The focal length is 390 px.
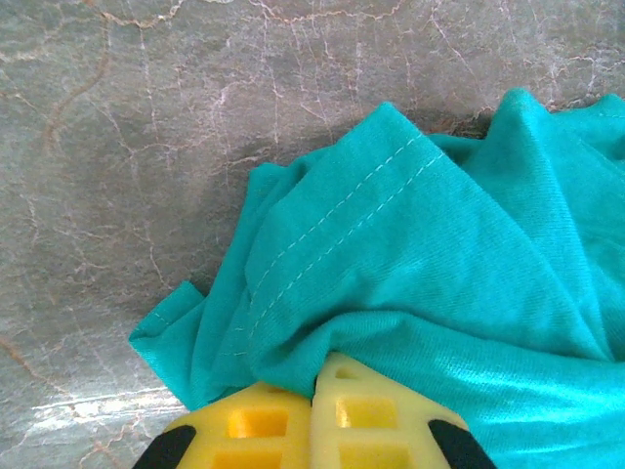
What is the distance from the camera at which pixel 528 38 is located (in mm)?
156

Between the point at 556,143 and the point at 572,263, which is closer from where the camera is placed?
the point at 572,263

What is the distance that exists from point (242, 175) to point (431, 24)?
8.7cm

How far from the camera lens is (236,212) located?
12.0 cm

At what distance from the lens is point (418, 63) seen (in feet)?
0.450

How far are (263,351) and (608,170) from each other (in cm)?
13.2

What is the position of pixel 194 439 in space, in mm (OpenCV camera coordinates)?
(-18, 32, 60)

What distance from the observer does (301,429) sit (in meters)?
0.062

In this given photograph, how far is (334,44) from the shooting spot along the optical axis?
0.123m

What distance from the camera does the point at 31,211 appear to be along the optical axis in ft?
0.323

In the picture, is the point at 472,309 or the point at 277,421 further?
the point at 472,309

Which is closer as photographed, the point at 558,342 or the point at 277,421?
the point at 277,421

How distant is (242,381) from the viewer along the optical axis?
0.097 metres

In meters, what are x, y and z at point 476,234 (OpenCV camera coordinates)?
(0.042, 0.000, 0.096)

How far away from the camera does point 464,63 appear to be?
14.5cm

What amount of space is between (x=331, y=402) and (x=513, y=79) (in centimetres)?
15.2

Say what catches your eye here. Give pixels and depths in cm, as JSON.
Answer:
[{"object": "teal t-shirt", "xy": [410, 245], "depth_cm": 9.2}]

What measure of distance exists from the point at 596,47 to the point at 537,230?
12.8cm
